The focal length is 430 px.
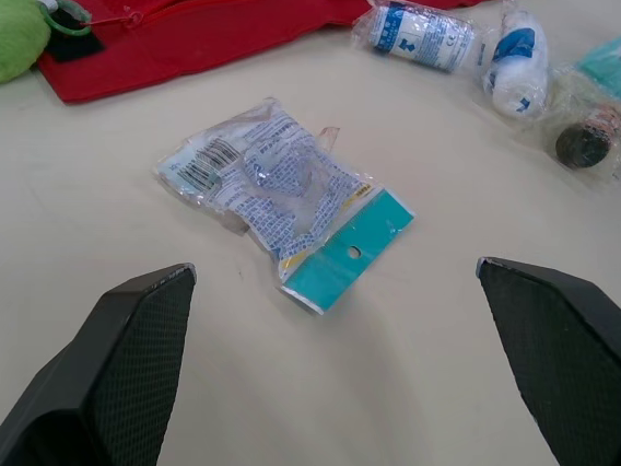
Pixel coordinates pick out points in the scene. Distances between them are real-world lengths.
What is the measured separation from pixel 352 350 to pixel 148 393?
8.4 centimetres

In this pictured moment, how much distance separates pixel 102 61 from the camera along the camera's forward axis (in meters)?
0.19

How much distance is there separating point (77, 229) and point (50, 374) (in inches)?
3.56

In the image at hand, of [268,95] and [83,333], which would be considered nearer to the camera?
[83,333]

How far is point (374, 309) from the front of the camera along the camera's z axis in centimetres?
15.4

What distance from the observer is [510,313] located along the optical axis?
89 millimetres

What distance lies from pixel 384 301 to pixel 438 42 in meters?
0.18

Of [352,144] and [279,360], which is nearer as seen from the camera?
[279,360]

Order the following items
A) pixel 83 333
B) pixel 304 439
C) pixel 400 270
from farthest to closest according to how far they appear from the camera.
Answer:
pixel 400 270 > pixel 304 439 > pixel 83 333

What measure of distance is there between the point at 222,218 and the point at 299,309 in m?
0.04

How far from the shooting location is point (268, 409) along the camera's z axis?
123 millimetres

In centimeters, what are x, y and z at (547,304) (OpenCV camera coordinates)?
(4.1, 1.2, 7.6)

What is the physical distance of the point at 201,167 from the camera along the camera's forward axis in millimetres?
167

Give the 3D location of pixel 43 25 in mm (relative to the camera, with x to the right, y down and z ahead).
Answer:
(-115, -89, 181)

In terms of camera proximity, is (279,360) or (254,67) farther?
(254,67)

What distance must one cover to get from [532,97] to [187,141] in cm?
19.9

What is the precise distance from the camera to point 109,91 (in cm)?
18.0

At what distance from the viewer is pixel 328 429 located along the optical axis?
0.13m

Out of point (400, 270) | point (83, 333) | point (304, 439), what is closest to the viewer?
point (83, 333)

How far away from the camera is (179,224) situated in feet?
0.50

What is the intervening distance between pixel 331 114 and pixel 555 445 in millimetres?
171

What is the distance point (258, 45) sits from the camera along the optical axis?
0.743 feet

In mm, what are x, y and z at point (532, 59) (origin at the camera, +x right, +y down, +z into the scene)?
(131, -102, 256)
